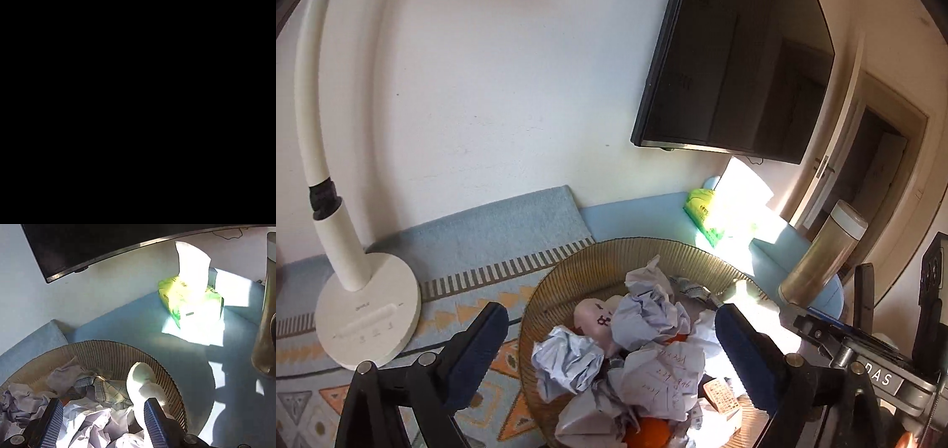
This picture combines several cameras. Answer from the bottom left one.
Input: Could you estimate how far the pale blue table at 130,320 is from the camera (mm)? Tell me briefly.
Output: I'd estimate 435 millimeters.
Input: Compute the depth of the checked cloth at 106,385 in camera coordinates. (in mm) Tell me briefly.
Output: Approximately 207 millimeters.
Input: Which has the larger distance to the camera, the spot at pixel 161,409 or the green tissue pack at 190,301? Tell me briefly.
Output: Looks like the green tissue pack at 190,301.
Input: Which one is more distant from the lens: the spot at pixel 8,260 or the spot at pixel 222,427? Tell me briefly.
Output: The spot at pixel 8,260 is deeper.
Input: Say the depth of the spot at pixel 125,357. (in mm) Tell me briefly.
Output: Approximately 245 millimeters.
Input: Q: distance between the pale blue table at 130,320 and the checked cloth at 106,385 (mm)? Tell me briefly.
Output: They're about 247 millimeters apart.
